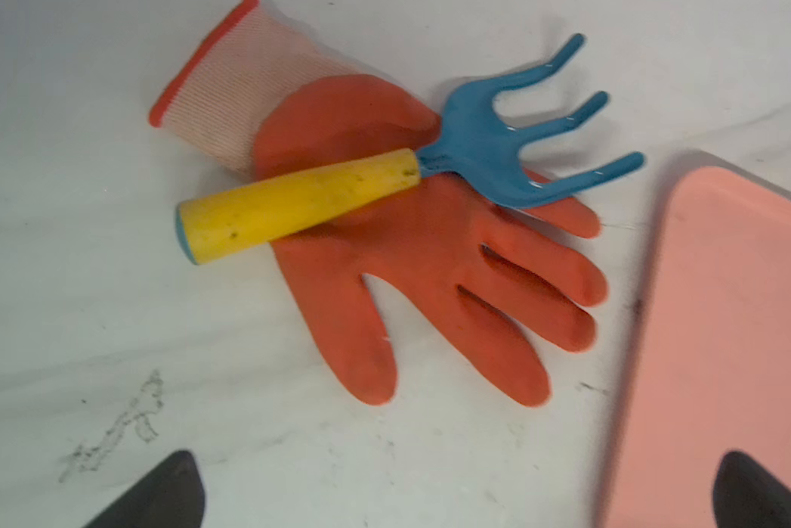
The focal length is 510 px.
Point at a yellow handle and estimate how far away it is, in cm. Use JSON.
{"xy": [227, 222], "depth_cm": 20.0}
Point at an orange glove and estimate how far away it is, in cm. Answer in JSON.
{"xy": [454, 250], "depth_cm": 23.6}
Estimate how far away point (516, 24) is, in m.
0.286
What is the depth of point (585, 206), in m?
0.260
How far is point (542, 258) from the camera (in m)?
0.245
